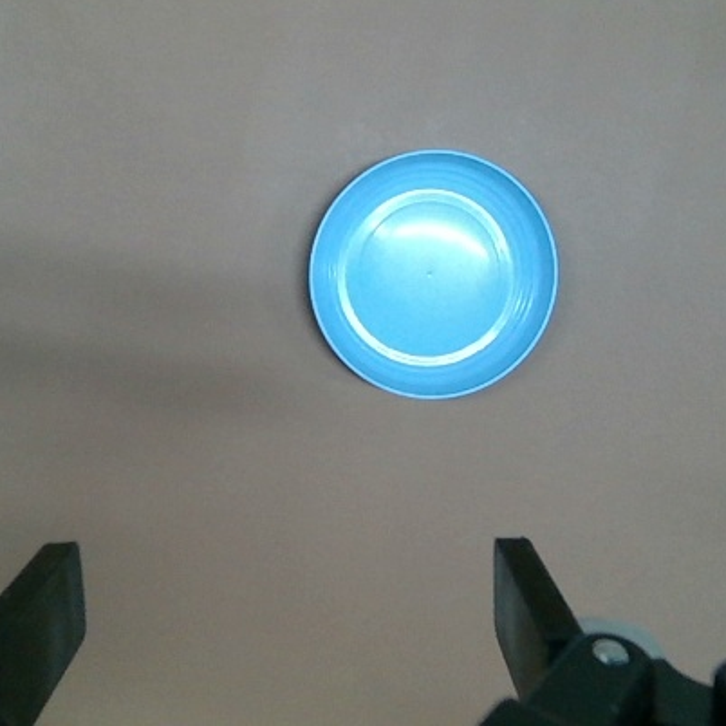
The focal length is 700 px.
How close are the fingertips to the blue plate at (434,248), distance-wise?
42.4 cm

